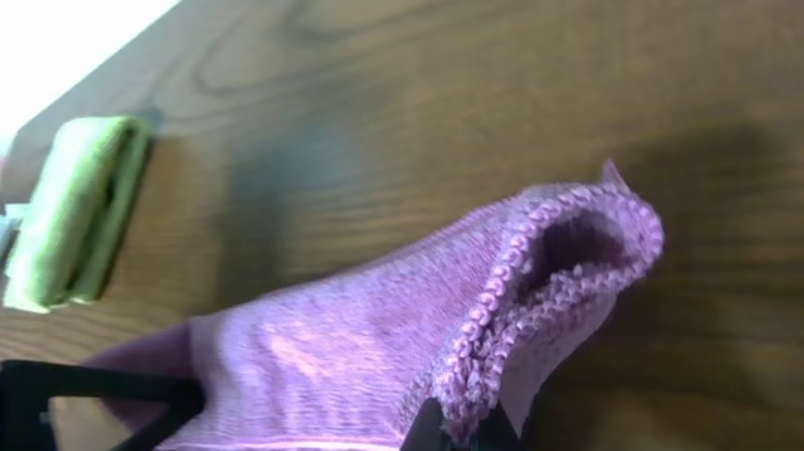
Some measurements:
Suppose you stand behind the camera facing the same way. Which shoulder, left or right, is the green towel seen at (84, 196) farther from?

right

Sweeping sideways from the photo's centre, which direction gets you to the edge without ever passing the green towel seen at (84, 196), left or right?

right

